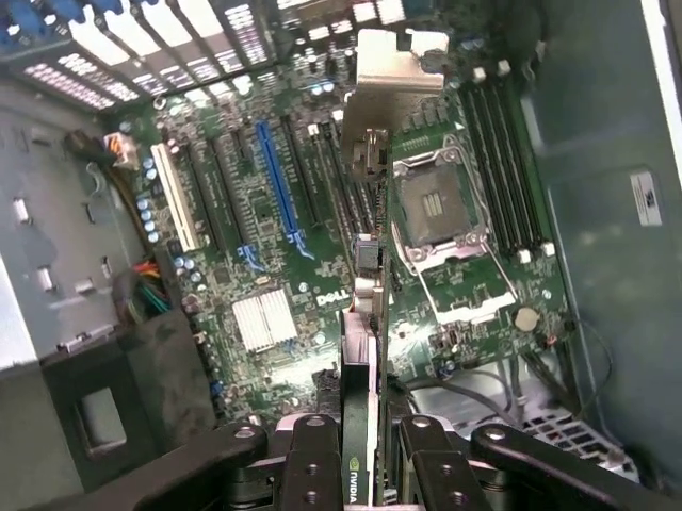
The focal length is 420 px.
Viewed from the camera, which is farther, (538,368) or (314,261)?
(538,368)

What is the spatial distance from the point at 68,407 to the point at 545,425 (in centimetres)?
35.0

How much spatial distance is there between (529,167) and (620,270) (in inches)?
4.35

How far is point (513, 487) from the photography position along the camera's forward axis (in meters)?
0.093

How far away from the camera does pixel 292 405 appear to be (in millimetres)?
356

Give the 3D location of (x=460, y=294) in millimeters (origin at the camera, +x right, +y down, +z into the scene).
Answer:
(101, 28, 351)

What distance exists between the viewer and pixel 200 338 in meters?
0.343

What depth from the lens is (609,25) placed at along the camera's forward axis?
0.744 feet

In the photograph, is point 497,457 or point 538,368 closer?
point 497,457

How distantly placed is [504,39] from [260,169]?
0.725ft

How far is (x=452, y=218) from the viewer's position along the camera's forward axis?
343 mm

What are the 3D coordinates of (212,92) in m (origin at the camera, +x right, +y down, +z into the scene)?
(-0.102, -0.135, 0.333)

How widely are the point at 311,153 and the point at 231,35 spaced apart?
0.102 m

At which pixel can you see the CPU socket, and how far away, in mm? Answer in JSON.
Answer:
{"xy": [438, 202], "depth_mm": 342}

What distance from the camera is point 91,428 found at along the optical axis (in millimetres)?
218

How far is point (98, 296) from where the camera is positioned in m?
0.265

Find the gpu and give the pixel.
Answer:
(362, 330)

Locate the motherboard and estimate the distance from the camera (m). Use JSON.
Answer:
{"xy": [278, 245], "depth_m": 0.344}

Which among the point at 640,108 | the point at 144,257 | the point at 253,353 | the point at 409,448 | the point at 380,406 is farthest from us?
the point at 253,353

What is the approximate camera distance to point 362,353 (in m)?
0.136
